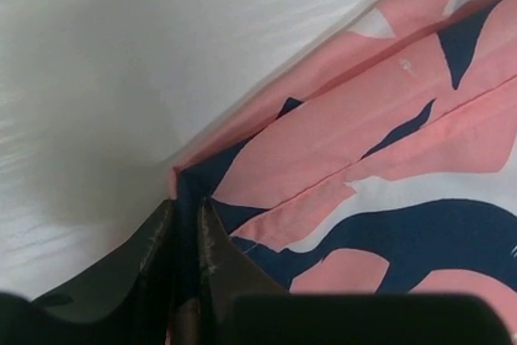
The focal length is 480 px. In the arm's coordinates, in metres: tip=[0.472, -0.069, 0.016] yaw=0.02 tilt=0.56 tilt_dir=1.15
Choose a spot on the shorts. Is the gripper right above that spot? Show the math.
Shorts: pixel (426, 174)
Where the gripper would land: (182, 201)
Error right in the image ≈ 0.077 m
Error up in the image ≈ 0.008 m
Image right, in the arm's axes = (cos(yaw), sin(yaw)) = (cos(0.02), sin(0.02)) = (1.000, 0.020)
Image up, in the arm's axes = (-sin(yaw), cos(yaw)) = (-0.020, 1.000)
Move = error right × image right + error up × image up = 0.077 × (1.000, 0.020) + 0.008 × (-0.020, 1.000) = (0.077, 0.010) m
New position = tip + move = (0.472, -0.069) + (0.077, 0.010) = (0.549, -0.059) m
Length of the move = √(0.077² + 0.010²) = 0.078 m
Lined up (within 0.02 m)? 0.078 ≥ 0.02, so no
